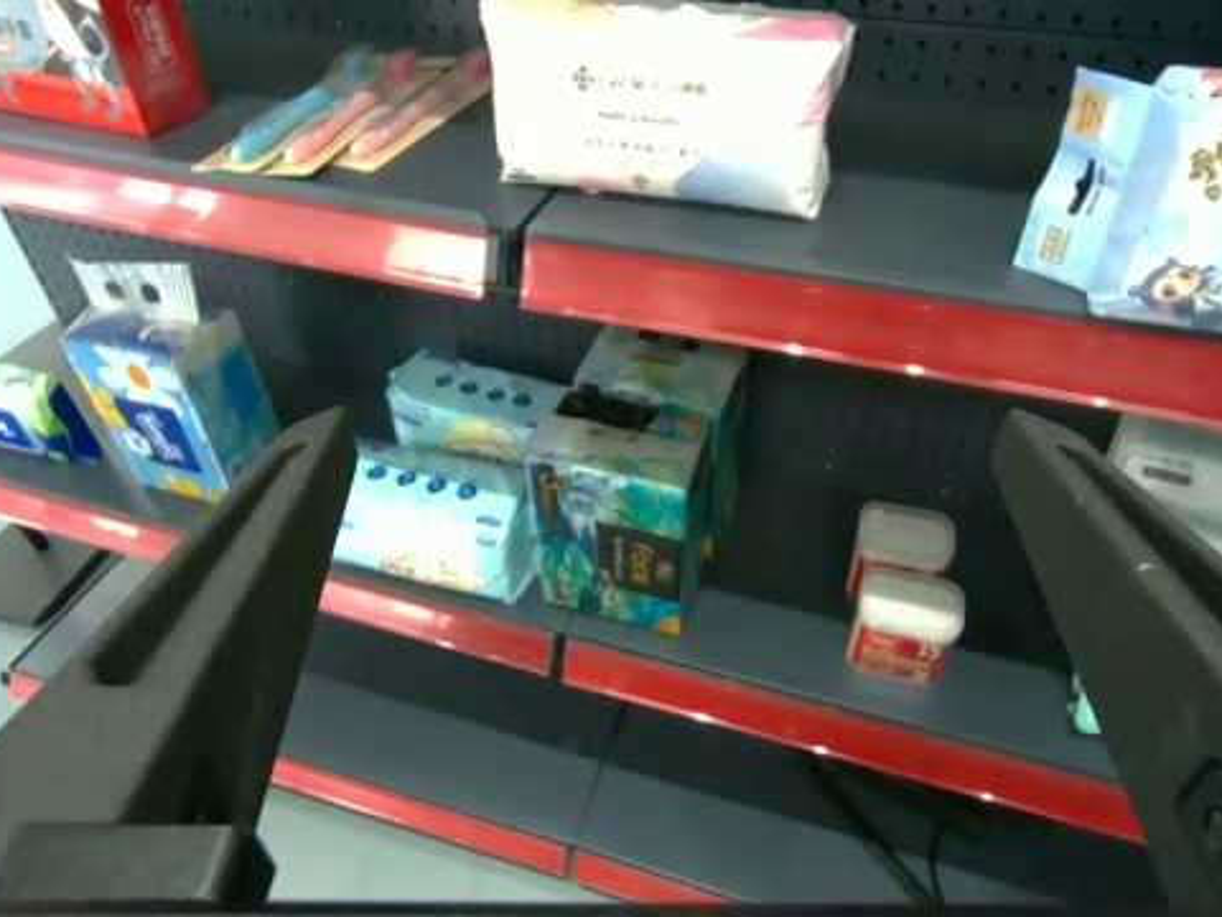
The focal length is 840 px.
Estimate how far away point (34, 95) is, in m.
0.582
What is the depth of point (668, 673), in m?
0.711
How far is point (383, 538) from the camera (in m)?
0.733
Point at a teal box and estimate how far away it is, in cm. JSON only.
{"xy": [169, 373], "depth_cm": 71.4}
